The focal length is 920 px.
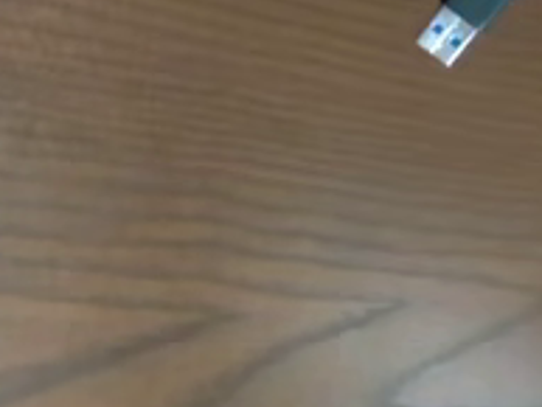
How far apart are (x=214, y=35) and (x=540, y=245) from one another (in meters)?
0.20

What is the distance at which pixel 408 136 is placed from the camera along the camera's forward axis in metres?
0.31

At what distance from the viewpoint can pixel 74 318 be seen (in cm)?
25.3

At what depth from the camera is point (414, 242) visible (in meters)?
0.34

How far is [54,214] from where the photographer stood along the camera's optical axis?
234 millimetres

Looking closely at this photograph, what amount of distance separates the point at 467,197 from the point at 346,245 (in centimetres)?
5.6

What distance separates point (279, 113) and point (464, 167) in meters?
0.09

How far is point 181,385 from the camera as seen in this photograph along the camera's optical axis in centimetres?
29.4

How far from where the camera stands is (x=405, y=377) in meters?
0.37

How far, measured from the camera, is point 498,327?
0.40 m

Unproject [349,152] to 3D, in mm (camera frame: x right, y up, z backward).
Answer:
(23, 15, -293)

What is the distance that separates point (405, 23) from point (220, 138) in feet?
0.22

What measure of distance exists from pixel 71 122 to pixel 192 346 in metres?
0.09

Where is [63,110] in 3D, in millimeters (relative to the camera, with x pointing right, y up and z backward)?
(-51, 22, -223)

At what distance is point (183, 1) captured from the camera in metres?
0.23

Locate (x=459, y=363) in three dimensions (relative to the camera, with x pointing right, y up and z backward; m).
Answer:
(0.079, -0.069, -0.394)

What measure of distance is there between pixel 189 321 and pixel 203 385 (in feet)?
0.10

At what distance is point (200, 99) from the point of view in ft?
0.81
